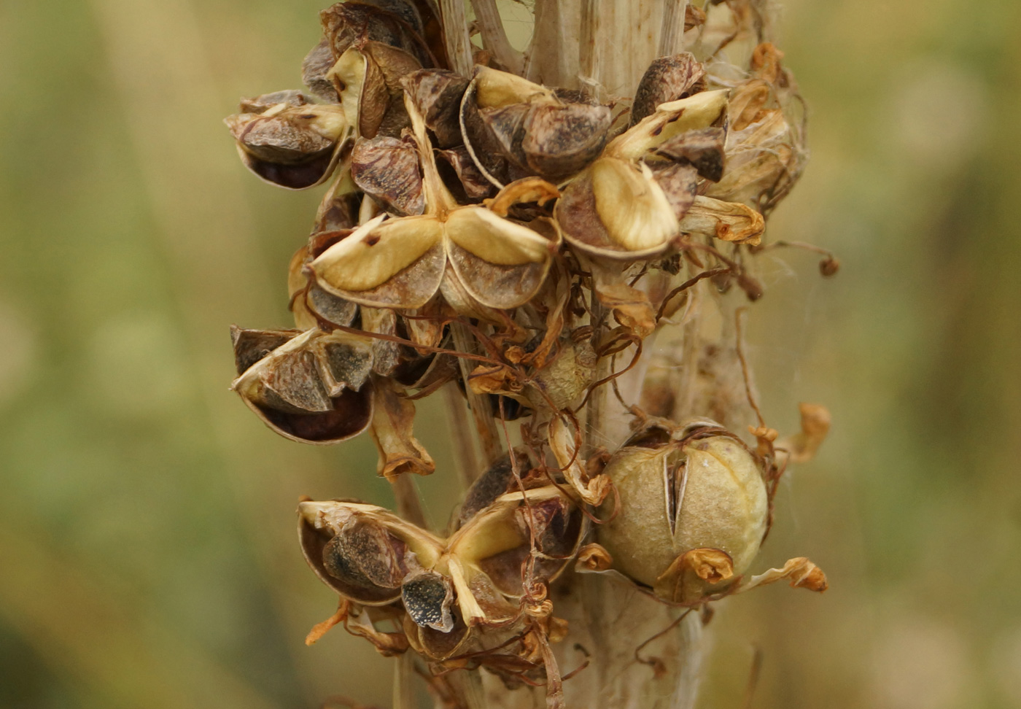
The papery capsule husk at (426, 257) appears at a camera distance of 3.2 inches.
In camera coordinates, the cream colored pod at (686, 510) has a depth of 3.4 inches.
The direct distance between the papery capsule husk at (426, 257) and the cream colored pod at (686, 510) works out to 1.0 inches.
